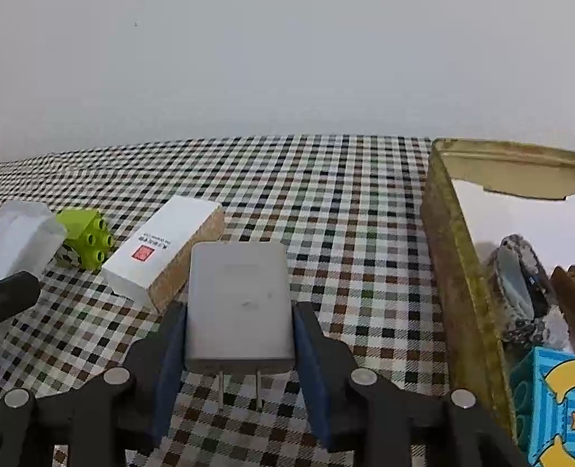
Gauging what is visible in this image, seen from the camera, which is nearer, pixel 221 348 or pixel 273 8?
pixel 221 348

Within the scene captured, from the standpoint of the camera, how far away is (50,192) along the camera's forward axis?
0.29 metres

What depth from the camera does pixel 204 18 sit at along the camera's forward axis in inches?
10.30

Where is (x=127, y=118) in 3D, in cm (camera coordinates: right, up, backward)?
(-17.6, 12.9, -34.3)

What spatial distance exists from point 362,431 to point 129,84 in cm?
36.6

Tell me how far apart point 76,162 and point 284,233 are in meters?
0.27

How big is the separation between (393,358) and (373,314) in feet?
0.09

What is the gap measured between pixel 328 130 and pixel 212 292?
0.25m

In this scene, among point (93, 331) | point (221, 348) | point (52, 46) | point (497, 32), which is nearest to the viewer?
point (221, 348)

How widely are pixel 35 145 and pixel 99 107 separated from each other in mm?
145

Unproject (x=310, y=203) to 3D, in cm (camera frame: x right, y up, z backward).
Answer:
(1.6, 2.0, -23.8)

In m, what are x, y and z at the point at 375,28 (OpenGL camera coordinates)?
(0.079, 0.170, -0.250)

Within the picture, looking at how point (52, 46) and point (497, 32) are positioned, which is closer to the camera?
point (497, 32)

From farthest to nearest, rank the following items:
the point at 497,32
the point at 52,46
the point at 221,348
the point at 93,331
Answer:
the point at 52,46 → the point at 497,32 → the point at 93,331 → the point at 221,348

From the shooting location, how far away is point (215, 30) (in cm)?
26.9

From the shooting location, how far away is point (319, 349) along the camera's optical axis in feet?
0.30

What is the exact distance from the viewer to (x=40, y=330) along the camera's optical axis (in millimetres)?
169

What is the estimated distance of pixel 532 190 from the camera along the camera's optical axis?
0.21 metres

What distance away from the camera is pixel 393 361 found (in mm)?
150

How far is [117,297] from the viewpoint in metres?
0.19

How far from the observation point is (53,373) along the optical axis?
147mm

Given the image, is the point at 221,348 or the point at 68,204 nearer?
the point at 221,348

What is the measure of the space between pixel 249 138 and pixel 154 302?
0.648ft
